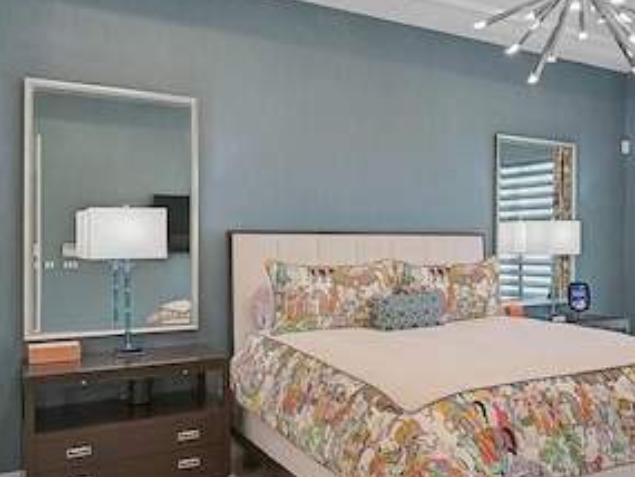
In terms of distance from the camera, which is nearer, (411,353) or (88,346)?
(411,353)

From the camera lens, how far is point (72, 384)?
3.41 meters

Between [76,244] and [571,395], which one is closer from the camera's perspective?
[571,395]

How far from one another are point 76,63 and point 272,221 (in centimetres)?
138

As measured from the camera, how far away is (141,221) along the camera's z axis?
12.2ft

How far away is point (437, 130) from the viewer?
16.3 feet

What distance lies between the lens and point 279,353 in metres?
3.54

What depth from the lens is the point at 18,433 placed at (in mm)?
3801

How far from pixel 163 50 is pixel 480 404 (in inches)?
111

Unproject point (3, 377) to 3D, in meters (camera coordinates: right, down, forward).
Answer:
(-1.57, 0.72, 3.78)

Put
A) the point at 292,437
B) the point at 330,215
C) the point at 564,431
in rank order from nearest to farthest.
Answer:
the point at 564,431, the point at 292,437, the point at 330,215

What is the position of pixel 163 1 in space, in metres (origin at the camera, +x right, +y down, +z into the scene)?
(-0.85, -1.37, 4.15)

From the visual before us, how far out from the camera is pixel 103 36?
4.01 metres

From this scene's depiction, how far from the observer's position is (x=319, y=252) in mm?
4446

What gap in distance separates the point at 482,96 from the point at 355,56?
1.13 meters

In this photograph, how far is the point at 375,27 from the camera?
4731mm

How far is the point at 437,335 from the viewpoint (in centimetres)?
362

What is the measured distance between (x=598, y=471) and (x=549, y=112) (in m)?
3.64

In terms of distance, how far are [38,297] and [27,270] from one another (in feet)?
0.49

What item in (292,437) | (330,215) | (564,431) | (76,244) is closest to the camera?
(564,431)

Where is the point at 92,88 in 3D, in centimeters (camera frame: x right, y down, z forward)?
(-118, -81, 393)

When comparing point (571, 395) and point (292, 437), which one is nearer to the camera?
point (571, 395)

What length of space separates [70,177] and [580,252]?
3.85 m
